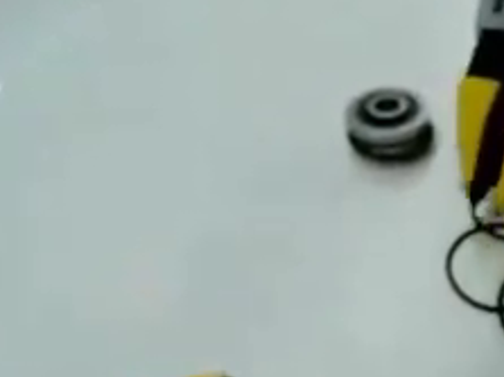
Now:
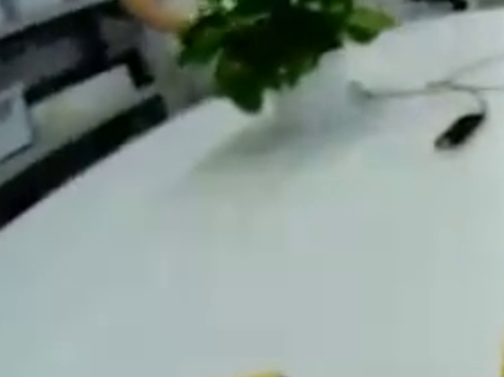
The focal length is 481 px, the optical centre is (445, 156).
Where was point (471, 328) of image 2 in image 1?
[394, 12]
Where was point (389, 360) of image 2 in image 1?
[314, 27]
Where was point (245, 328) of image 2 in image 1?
[191, 14]
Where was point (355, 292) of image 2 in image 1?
out of view
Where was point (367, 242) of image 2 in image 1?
out of view
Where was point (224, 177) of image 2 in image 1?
out of view
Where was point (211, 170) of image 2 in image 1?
out of view
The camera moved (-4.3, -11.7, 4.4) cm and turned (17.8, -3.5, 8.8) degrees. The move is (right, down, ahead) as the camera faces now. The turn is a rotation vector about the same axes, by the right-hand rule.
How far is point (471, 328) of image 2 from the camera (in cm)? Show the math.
Match in image 1: (394, 12)
Lens distortion: too large to triangulate
Depth ≈ 33.5 cm
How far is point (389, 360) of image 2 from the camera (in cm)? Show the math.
Match in image 1: (314, 27)
Lens distortion: too large to triangulate
Depth ≈ 31.7 cm
